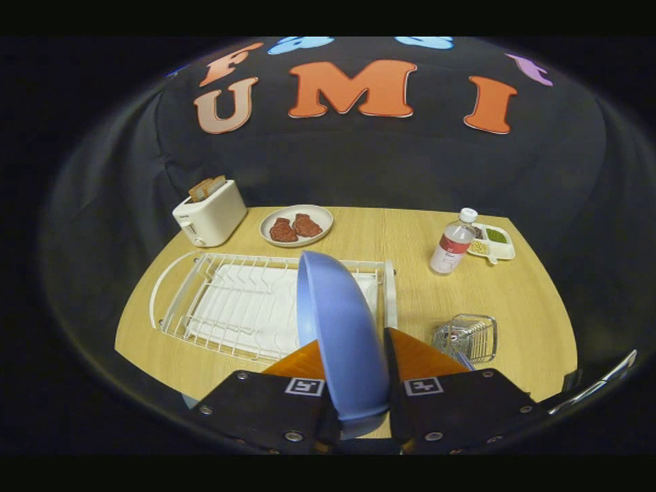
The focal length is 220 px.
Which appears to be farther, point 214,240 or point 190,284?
point 214,240

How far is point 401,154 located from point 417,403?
0.644 m

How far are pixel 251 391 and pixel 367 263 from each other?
35.3cm

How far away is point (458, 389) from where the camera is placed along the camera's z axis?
0.055 meters

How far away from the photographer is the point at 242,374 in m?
0.077

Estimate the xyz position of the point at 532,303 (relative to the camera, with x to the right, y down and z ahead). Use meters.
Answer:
(0.470, 0.152, 0.340)

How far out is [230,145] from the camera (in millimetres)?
639

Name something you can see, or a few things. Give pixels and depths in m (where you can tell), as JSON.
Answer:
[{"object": "small wire basket", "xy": [466, 336]}, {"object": "white toaster", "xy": [210, 214], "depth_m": 0.511}, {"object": "pale dish", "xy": [296, 225], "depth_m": 0.576}, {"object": "blue plate", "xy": [340, 334]}, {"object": "white wire dish rack", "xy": [238, 303]}, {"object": "plastic bottle", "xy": [453, 242], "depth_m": 0.359}]

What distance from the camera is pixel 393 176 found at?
2.027 ft

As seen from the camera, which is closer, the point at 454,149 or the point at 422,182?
the point at 454,149

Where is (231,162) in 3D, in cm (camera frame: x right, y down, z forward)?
(-34.6, -33.4, 68.6)

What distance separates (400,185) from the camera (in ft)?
2.081

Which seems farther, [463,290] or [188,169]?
[188,169]

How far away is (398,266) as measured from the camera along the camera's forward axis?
46.7 cm

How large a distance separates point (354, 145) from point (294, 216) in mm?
288

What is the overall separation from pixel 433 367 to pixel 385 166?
626 millimetres

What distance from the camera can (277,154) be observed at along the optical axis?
64.2 cm

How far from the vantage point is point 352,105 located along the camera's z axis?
18.70 inches
